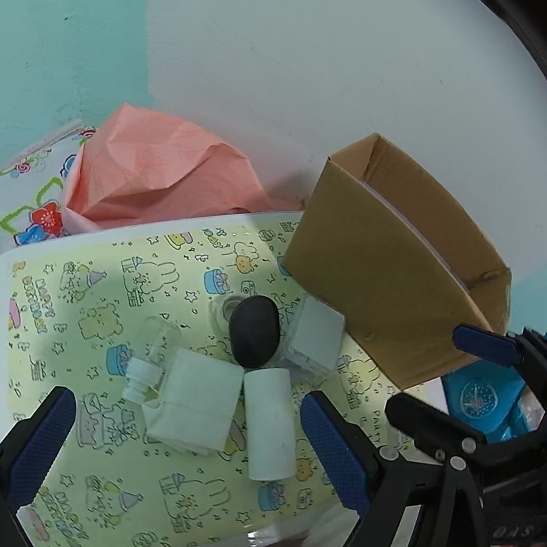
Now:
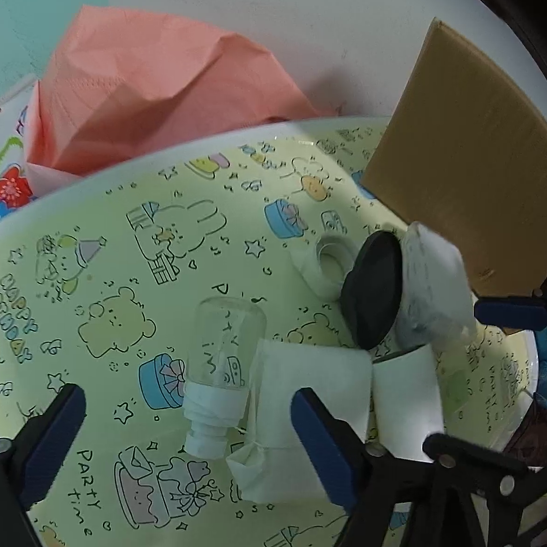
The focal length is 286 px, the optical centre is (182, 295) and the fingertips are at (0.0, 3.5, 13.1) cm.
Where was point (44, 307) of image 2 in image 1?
[61, 304]
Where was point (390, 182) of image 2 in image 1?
[301, 265]
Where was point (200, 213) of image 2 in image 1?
[164, 270]
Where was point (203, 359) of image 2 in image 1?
[144, 351]
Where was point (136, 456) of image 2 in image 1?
[93, 399]
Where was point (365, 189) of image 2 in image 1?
[283, 268]
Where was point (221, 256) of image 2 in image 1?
[170, 297]
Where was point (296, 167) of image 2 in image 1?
[236, 249]
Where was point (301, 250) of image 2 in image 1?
[217, 302]
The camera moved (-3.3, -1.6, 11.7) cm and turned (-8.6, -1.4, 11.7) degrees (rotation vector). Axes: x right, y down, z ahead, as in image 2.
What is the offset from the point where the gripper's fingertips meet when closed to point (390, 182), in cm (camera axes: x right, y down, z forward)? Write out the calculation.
In image 1: (301, 265)
Lens distortion: too large to triangulate
Depth ≈ 15.4 cm
Right of the camera ≈ 15.0 cm
Down from the camera ≈ -8.2 cm
Offset = (right, down, depth) - fingertips = (15.0, -8.2, 15.4) - (0.0, 3.5, 13.1) = (15.0, -11.7, 2.3) cm
Is that point where the fingertips would close? no
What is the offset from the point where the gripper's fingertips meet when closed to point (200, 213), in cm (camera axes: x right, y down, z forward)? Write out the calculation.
In image 1: (164, 270)
Lens distortion: small
Without the rotation = (164, 270) rotated by (8.6, 1.4, -11.7) degrees = (161, 230)
Shift in x = 161 - 200 = -39 px
Pixels from centre = 161 - 182 = -21 px
Depth = (focal length × move right - pixels from centre × move ahead) / shift = (286 × (-3.3) - (-21) × 11.7) / (-39) = (-943.8 - (-245.7)) / (-39) = -698.1 / (-39) = 17.9 cm
Right of the camera ≈ 1.1 cm
Down from the camera ≈ -5.3 cm
Offset = (right, down, depth) - fingertips = (1.1, -5.3, 17.9) - (0.0, 3.5, 13.1) = (1.1, -8.8, 4.8) cm
Is that point where the fingertips would close? no
